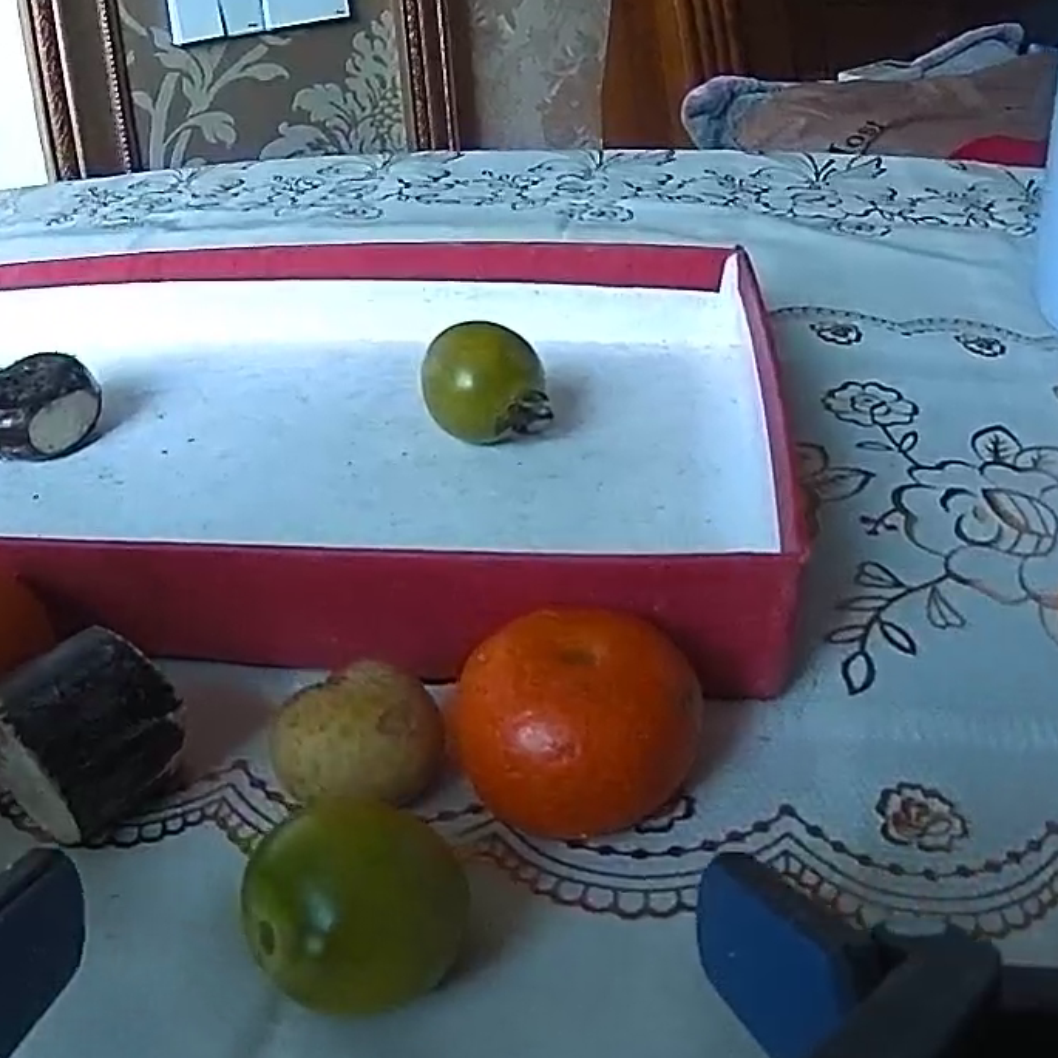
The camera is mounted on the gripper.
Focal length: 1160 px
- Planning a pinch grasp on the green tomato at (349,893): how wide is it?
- approximately 0.034 m
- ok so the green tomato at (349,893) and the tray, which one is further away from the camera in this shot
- the tray
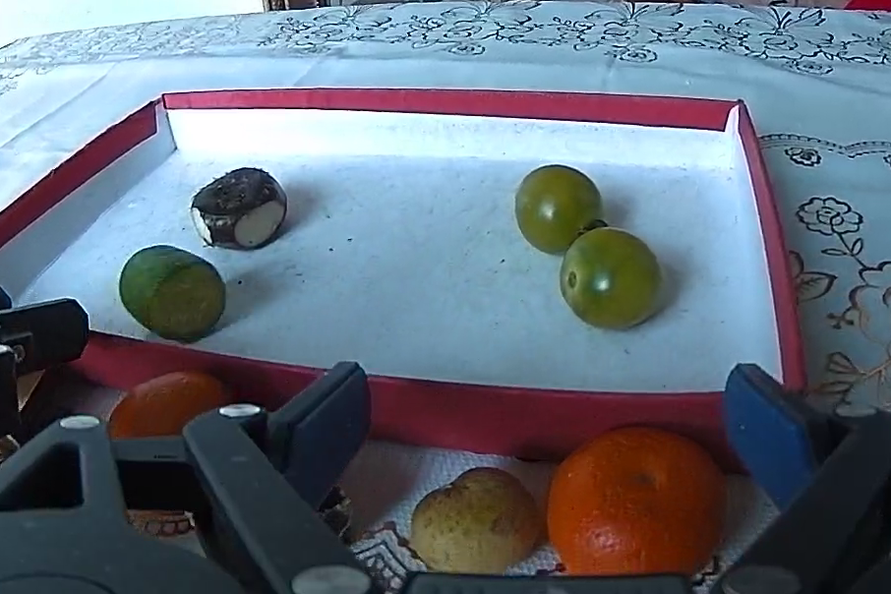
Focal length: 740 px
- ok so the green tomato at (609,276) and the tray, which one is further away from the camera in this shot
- the tray
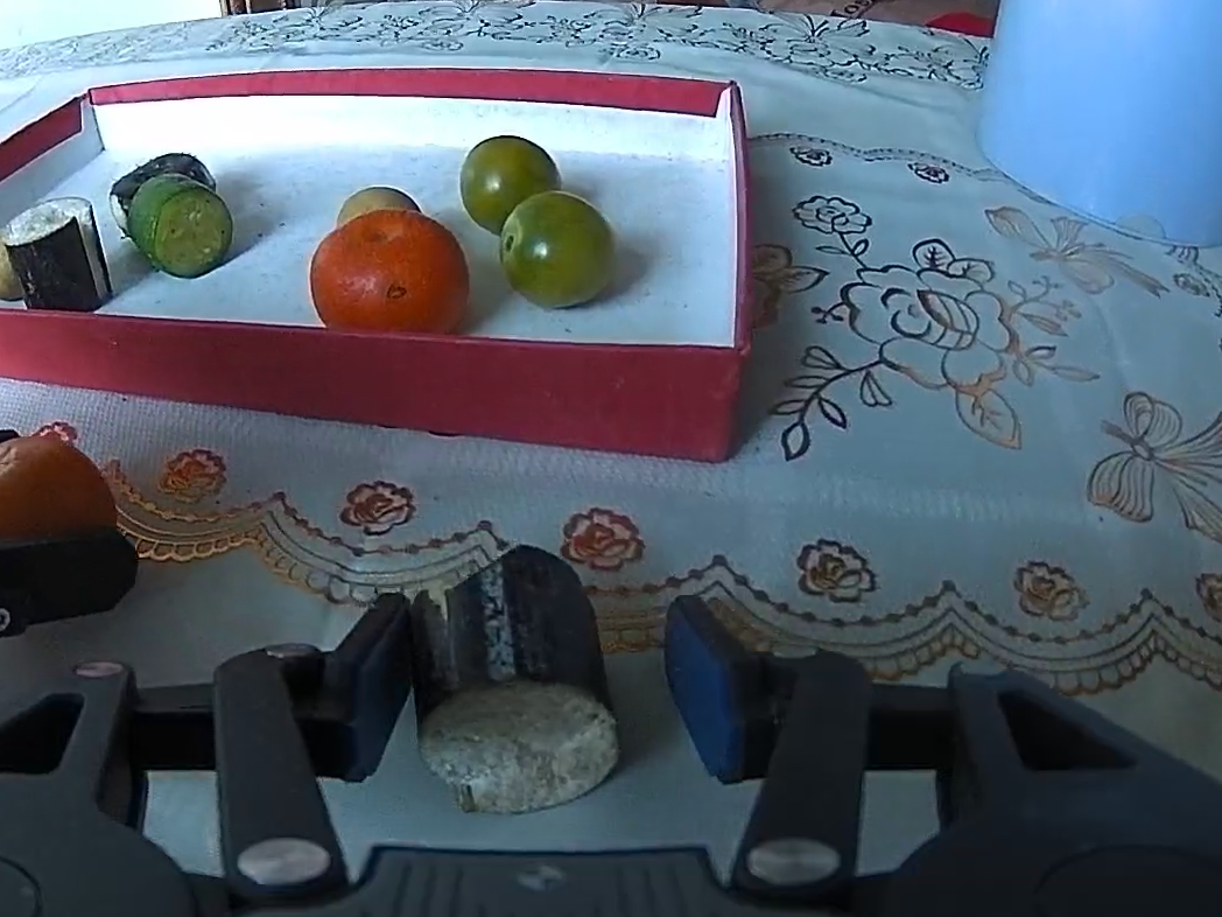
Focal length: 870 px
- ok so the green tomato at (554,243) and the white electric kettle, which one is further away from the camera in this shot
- the white electric kettle
